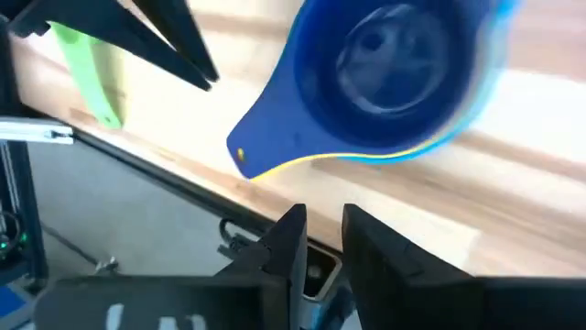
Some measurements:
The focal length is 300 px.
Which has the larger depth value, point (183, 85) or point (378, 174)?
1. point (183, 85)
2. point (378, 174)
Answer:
1.
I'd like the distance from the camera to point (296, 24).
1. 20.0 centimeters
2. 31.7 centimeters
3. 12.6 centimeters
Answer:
3.
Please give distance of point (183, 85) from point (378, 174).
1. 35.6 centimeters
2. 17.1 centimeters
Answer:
2.
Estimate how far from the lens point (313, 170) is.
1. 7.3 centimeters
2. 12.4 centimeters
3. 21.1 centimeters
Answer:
3.
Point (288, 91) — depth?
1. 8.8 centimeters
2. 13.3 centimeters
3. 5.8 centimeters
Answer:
2.
